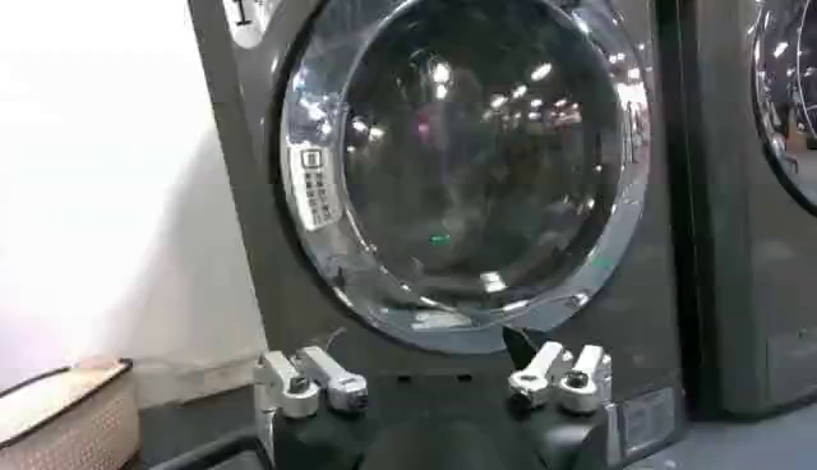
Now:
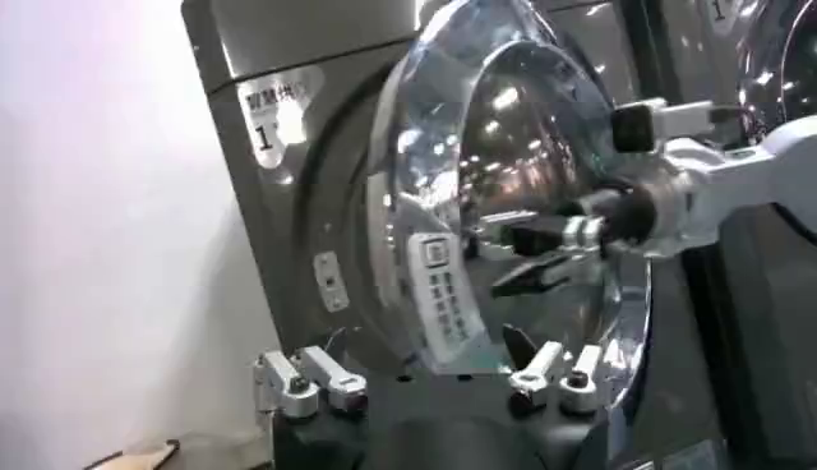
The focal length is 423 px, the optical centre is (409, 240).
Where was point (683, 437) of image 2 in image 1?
[649, 383]
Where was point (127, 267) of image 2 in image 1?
[85, 175]
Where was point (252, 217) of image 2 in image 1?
[223, 105]
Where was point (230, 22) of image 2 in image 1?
out of view
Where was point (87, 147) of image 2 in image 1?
[40, 34]
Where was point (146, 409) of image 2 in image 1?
[101, 327]
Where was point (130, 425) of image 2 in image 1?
[84, 342]
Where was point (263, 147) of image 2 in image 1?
[240, 22]
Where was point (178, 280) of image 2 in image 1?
[142, 195]
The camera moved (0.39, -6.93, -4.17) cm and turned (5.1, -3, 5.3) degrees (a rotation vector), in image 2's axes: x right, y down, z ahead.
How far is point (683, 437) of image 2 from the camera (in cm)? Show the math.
Same point in image 1: (649, 383)
Lens distortion: small
With the camera's turn undone = (649, 383) rotated by (-5.1, 3, -5.3) degrees = (703, 406)
Shift in y = 406 - 437 = -31 px
Pixels from centre = 406 - 240 = 166 px
Depth = (focal length * move down - pixels from centre * move ahead) / shift = (423 * (-6.93) - 166 * (-4.17)) / (-31) = (-2931.39 - (-692.22)) / (-31) = -2239.17 / (-31) = 72.2 cm
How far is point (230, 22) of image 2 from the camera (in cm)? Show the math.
Same point in image 1: out of view, so can't triangulate
Depth by eye: about 57.3 cm
